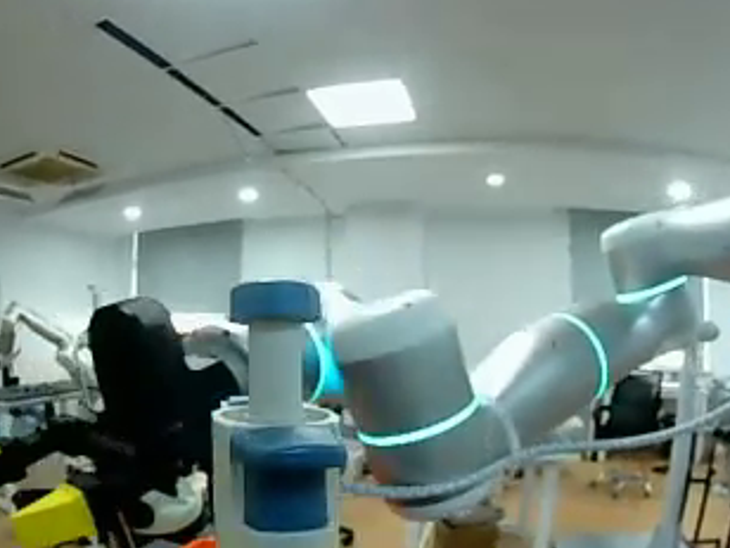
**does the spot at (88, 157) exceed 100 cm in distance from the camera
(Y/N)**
Y

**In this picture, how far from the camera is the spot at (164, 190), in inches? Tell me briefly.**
From the lens, the spot at (164, 190) is about 177.2 in away.

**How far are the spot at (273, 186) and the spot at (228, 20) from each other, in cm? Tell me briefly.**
The straight-line distance between the spot at (273, 186) and the spot at (228, 20) is 255.3 cm.

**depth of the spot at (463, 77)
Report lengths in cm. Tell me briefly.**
From the viewpoint of this photo, the spot at (463, 77) is 286.5 cm away.

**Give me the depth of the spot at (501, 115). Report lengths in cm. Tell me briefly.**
The spot at (501, 115) has a depth from the camera of 336.2 cm.

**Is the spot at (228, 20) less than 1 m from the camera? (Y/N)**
N

